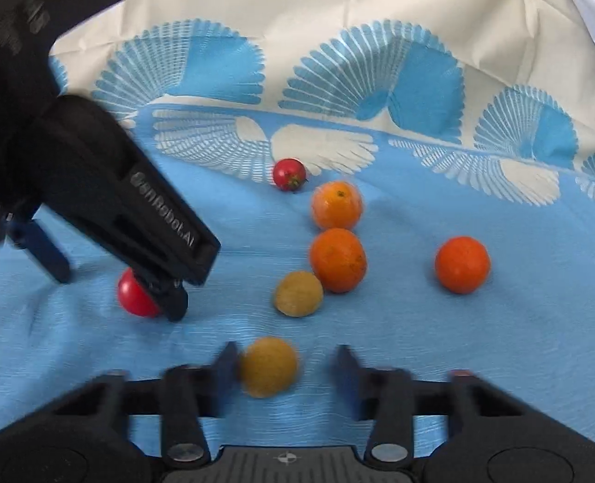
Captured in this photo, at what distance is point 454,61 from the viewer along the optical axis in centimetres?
38.7

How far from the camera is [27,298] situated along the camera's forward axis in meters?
0.169

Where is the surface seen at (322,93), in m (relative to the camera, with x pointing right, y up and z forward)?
(0.030, 0.176, 0.383)

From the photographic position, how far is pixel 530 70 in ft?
1.382

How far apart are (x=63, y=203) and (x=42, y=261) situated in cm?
9.5

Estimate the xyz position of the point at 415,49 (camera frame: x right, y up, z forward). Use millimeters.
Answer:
(150, 247, 372)

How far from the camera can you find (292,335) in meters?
0.166

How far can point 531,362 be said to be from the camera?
0.485ft

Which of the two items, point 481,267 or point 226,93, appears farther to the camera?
point 226,93

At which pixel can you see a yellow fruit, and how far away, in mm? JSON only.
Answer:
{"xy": [269, 367], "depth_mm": 132}

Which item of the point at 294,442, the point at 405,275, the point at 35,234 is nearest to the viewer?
the point at 294,442

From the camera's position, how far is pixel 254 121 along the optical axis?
391 mm

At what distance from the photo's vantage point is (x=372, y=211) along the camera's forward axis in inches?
10.49

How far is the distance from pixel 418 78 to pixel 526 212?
217 millimetres

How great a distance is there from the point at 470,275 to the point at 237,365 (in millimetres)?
145

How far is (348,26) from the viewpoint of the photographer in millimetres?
366

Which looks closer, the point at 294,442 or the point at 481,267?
the point at 294,442

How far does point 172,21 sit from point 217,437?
0.472 meters
